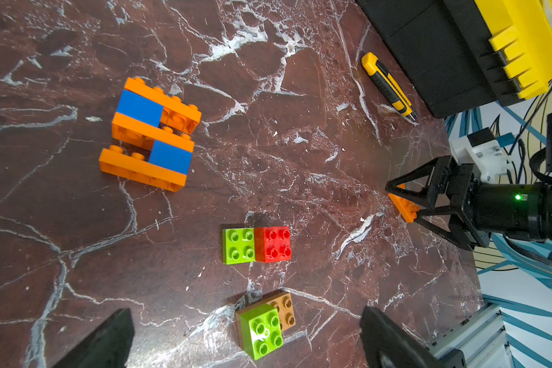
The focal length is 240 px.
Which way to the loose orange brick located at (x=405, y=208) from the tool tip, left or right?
Right.

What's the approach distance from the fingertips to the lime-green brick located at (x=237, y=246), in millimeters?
122 millimeters.

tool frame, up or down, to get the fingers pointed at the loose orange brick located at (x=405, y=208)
Down.

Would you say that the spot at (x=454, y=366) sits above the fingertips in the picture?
No.

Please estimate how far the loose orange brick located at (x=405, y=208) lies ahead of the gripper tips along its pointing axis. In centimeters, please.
26.9 centimeters.

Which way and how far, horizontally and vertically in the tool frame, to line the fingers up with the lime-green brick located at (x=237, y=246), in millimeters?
Left: 7 millimeters / down: 70 millimeters.

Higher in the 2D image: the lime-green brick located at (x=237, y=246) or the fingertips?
The lime-green brick located at (x=237, y=246).

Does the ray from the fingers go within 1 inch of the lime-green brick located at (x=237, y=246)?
No.

